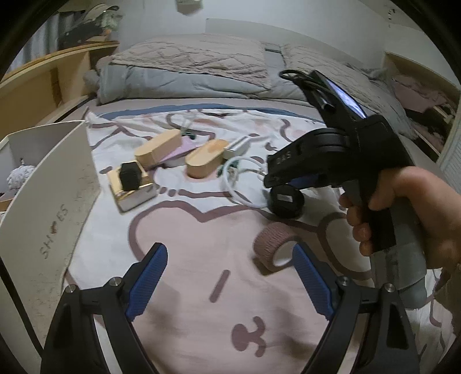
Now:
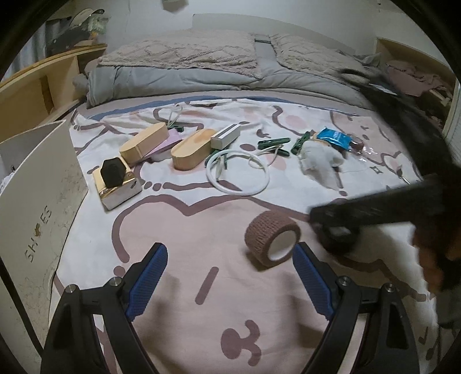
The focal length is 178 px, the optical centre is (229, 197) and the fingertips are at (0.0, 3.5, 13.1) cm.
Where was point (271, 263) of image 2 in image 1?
[275, 268]
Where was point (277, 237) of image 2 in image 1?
[281, 246]
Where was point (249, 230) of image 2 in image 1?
[257, 240]
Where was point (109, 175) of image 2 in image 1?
[127, 179]
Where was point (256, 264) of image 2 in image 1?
[262, 269]
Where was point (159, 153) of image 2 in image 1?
[173, 159]
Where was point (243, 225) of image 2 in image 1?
[252, 234]
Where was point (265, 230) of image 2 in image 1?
[271, 241]
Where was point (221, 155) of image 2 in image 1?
[232, 166]
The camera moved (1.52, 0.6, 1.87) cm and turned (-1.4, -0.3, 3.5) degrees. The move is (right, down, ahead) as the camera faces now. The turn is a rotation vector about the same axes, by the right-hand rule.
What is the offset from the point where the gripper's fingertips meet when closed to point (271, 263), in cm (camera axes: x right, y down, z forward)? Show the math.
Match in image 1: (275, 268)
Lens distortion: too large to triangulate
Depth by eye ≈ 13.6 cm
Right of the camera ≈ 3.5 cm
Down from the camera ≈ 5.4 cm
Offset = (right, down, depth) - fingertips = (3.5, 5.4, 13.6) - (0.0, 3.5, 13.1) = (3.5, 1.9, 0.5) cm
Between the fingers? no
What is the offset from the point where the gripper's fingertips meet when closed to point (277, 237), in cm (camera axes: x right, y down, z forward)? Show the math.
Match in image 1: (281, 246)
Lens distortion: too large to triangulate
Depth by eye ≈ 12.6 cm
Right of the camera ≈ 3.6 cm
Down from the camera ≈ 3.0 cm
Offset = (right, down, depth) - fingertips = (3.6, 3.0, 12.6) - (0.0, 3.5, 13.1) = (3.6, -0.5, -0.5) cm
Between the fingers? maybe
